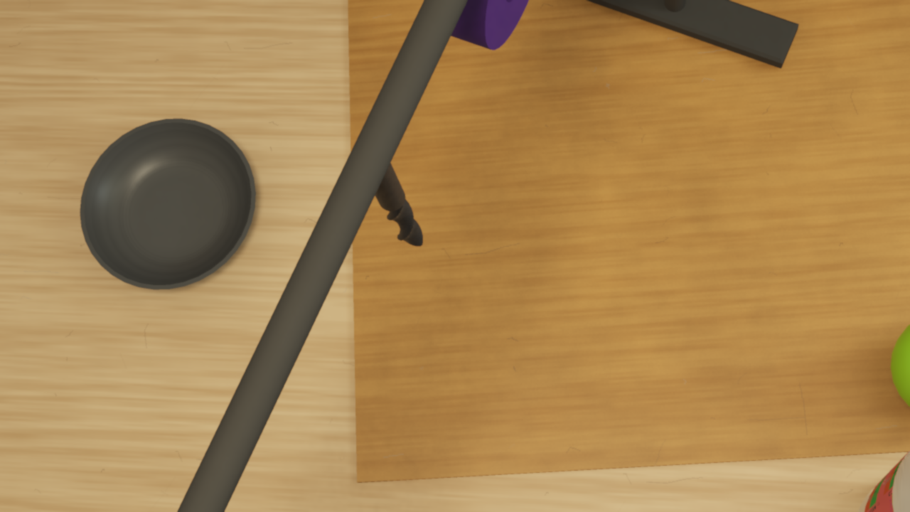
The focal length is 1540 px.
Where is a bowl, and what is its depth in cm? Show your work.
Position in the image: (168, 203)
Edge pixels: (96, 260), (238, 147)
Size in the image = √((238 − 96)² + (260 − 147)²) = 181 px
True size ≈ 11.8 cm
Distance from the camera = focal length × true size / size in the image = 1540 × 11.8 / 181 = 100.4 cm
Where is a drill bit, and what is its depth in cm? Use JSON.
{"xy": [399, 208], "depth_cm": 58.0}
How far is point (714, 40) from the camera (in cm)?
100.8
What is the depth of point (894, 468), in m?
0.81
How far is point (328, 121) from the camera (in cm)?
103.6
